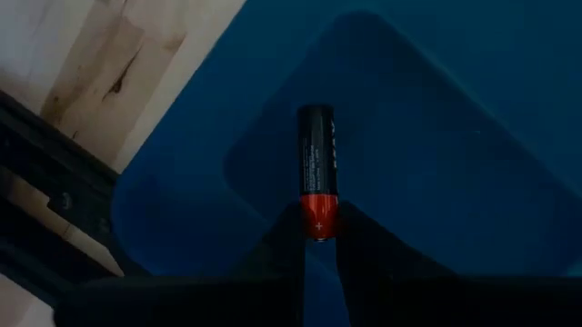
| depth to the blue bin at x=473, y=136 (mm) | 141 |
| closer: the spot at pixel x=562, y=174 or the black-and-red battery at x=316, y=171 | black-and-red battery at x=316, y=171 |
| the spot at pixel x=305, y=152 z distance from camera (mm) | 107 |
